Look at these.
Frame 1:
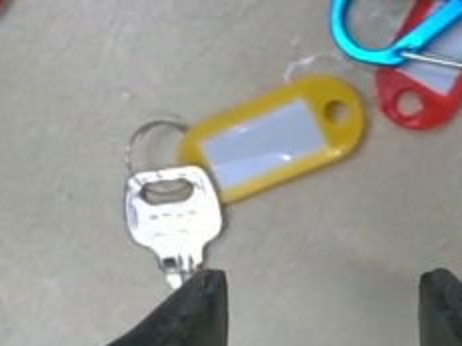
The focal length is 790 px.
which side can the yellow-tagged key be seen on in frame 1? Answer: Right.
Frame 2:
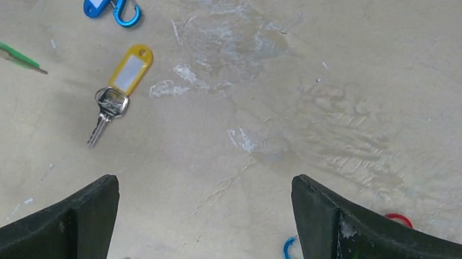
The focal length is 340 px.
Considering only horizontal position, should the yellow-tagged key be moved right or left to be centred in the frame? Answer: Right.
